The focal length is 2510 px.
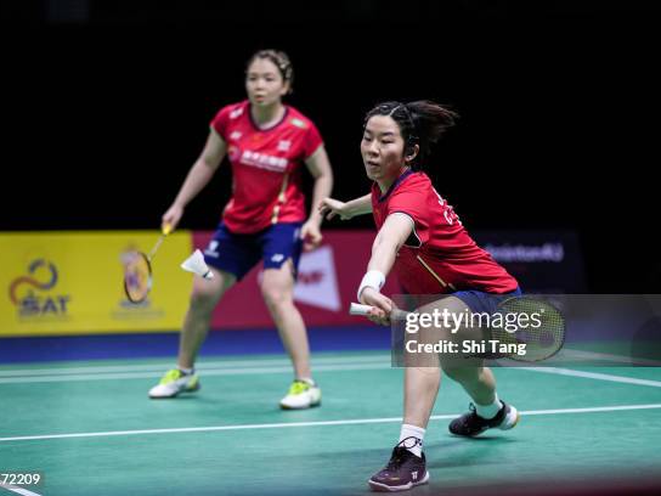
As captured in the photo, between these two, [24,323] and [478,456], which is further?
[24,323]

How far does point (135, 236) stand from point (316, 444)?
11175mm

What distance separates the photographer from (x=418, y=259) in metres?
9.81

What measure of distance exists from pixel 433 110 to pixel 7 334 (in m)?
11.4

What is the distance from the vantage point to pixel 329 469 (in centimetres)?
972

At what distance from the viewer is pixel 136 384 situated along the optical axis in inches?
601

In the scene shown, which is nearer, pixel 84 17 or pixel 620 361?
pixel 620 361

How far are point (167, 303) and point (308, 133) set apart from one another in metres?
8.24

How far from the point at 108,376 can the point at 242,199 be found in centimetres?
270

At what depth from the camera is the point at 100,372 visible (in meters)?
16.5

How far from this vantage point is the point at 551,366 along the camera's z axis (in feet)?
53.8

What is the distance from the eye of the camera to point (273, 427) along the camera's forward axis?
470 inches

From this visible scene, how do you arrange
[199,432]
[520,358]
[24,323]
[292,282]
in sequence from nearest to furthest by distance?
[520,358] → [199,432] → [292,282] → [24,323]

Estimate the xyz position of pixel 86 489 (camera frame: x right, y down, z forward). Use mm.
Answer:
(-871, 863, 8974)

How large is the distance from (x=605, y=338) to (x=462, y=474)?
11034 millimetres

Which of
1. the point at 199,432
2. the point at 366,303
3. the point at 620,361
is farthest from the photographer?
the point at 620,361

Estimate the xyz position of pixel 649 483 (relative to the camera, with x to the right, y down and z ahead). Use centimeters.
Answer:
(111, 82, 876)

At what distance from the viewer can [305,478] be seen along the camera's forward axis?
9.36m

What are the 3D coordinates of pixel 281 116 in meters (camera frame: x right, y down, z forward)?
(-0.27, -0.73, 13.91)

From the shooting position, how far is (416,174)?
9649 millimetres

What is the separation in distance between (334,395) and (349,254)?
885cm

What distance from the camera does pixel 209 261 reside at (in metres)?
13.8

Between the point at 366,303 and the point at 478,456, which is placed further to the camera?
the point at 478,456
